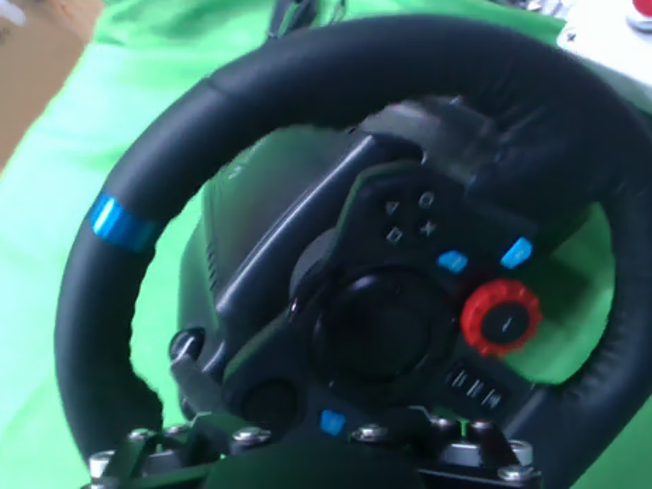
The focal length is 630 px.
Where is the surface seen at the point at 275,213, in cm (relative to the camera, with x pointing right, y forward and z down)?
(-2.7, 34.1, -1.7)

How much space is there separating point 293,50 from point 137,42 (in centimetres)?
41.8

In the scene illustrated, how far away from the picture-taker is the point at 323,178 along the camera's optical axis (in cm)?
32.6

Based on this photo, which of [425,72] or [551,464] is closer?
[425,72]

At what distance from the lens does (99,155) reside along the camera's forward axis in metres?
0.59

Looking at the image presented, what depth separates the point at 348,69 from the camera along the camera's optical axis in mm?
220

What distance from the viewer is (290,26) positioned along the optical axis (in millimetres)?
511

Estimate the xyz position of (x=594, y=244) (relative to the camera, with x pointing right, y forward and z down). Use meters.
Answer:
(0.170, 0.405, 0.000)

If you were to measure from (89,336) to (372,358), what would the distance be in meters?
0.12

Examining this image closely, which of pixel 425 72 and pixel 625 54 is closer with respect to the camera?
pixel 425 72

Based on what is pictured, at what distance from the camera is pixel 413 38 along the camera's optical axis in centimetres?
22.1

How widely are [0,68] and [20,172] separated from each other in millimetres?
1109

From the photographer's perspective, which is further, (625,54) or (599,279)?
(599,279)

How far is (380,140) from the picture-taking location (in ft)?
1.05

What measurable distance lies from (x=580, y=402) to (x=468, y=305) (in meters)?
0.08

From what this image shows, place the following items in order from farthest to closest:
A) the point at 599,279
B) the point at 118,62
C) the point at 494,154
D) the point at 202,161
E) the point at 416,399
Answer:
the point at 118,62
the point at 599,279
the point at 416,399
the point at 494,154
the point at 202,161

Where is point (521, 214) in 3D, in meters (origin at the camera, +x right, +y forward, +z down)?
(0.082, 0.268, -0.012)

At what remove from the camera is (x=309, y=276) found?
280 mm

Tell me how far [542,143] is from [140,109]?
1.388ft

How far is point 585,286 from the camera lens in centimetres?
40.4

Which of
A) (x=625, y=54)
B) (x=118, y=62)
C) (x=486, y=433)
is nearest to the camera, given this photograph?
(x=486, y=433)

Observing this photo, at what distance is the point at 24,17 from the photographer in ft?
4.97

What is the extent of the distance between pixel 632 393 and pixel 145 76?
0.47 metres
